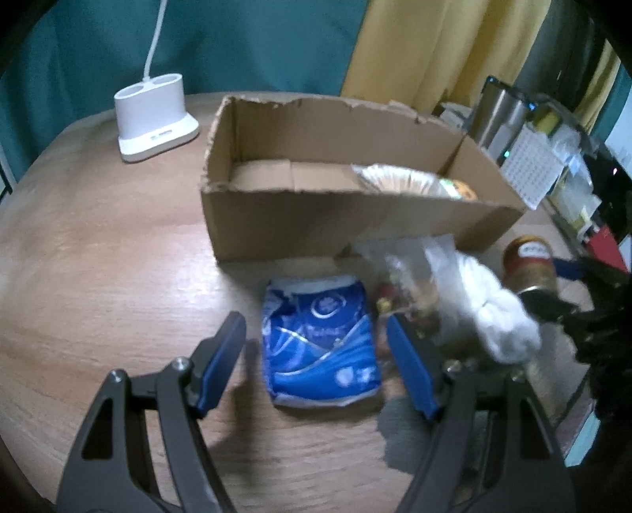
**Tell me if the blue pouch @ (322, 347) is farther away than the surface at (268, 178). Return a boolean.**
false

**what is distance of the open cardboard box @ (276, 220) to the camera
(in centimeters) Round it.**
12 cm

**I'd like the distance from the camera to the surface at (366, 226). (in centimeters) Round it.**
14 cm

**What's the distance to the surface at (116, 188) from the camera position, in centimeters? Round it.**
17 cm

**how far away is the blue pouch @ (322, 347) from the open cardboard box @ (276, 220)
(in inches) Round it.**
3 in

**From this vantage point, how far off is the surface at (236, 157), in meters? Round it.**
0.20 m

